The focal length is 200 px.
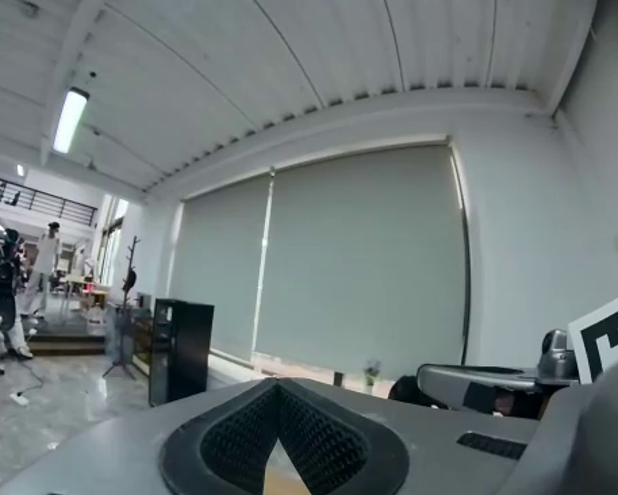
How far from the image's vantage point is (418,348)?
1291 mm

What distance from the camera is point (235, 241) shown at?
2183 mm

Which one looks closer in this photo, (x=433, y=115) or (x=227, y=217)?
(x=433, y=115)

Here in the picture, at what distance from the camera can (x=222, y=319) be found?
1.989 metres

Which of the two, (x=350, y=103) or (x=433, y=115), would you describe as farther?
(x=350, y=103)

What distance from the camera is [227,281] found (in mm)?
2090

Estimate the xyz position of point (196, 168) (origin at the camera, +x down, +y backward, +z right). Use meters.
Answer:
(-1.103, -2.425, -1.443)

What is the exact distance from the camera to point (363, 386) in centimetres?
122.0

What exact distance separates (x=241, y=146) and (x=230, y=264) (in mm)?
1332

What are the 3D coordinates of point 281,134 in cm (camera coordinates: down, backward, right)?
(-111.7, -191.7, -23.4)

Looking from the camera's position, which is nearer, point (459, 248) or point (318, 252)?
point (459, 248)

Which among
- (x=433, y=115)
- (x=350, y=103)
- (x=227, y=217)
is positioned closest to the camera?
(x=433, y=115)

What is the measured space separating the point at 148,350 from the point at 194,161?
8.825ft

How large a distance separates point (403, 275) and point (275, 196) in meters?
1.426

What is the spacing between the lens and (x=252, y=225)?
2145 mm

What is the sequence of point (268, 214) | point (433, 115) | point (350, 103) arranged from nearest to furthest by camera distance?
point (433, 115)
point (350, 103)
point (268, 214)

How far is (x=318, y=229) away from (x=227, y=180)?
4.576 feet

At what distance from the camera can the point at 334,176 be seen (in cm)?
190.9

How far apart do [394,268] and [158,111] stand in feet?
8.494

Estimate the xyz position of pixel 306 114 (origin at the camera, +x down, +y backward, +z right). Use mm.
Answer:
(-1289, -1859, 10)

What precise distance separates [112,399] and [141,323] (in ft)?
3.886

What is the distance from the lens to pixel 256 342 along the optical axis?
1.763 meters

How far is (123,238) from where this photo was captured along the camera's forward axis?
325.7 centimetres
